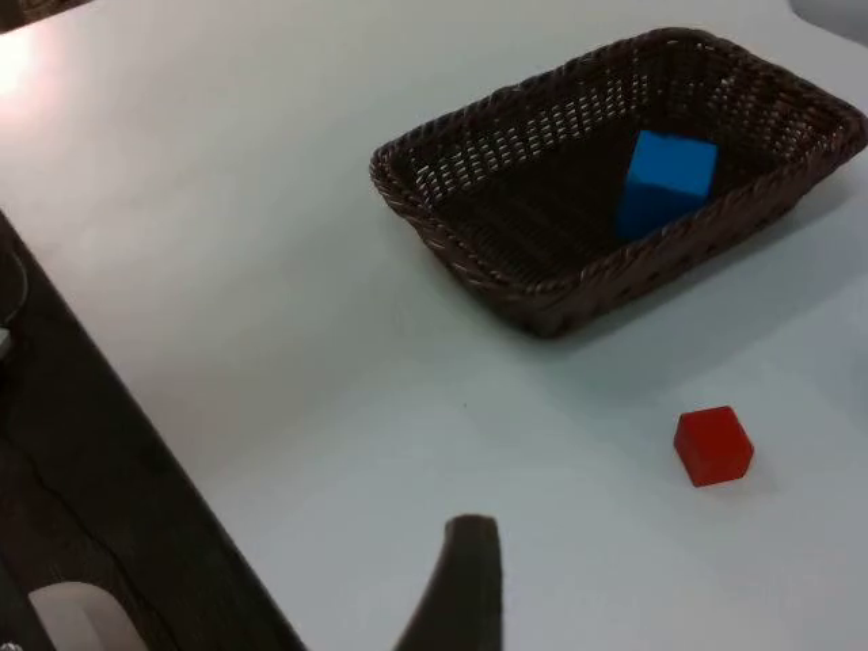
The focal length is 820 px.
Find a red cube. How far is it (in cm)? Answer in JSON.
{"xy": [712, 444], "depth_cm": 43.2}
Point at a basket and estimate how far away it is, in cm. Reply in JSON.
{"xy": [448, 244], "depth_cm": 49.4}
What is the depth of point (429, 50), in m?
0.764
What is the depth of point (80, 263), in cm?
59.2
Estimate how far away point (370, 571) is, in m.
0.424
